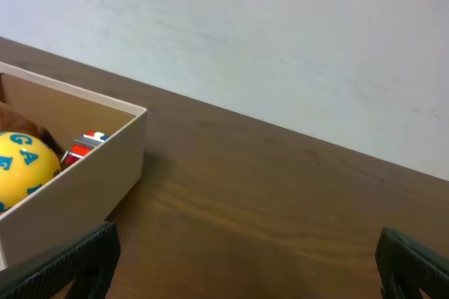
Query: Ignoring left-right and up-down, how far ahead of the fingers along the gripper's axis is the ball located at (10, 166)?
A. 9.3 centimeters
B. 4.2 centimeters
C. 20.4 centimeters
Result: A. 9.3 centimeters
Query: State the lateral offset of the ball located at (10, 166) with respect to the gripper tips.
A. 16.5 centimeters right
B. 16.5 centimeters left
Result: B. 16.5 centimeters left
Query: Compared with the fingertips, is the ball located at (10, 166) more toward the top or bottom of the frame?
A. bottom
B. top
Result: B. top
